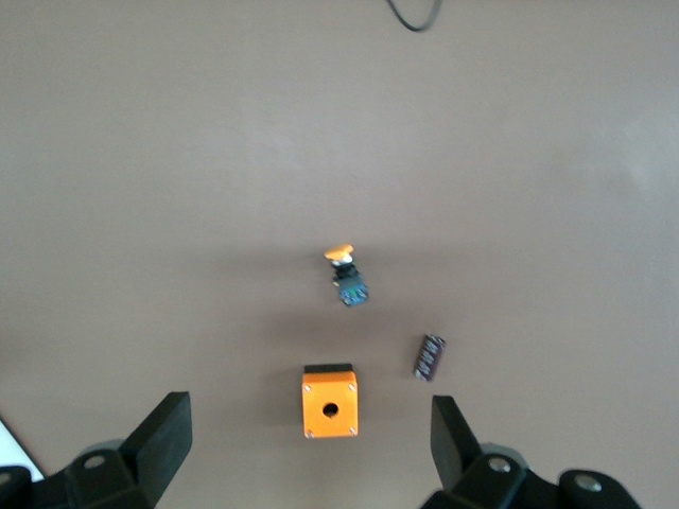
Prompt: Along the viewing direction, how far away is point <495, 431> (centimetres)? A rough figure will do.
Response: 64 cm

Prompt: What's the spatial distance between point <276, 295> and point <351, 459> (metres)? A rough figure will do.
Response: 0.28 m

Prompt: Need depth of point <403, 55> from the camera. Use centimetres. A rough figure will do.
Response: 55 cm

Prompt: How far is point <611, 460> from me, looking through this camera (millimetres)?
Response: 656 mm

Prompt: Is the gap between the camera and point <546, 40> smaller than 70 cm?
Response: Yep

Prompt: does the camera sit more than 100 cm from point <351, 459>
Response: Nope

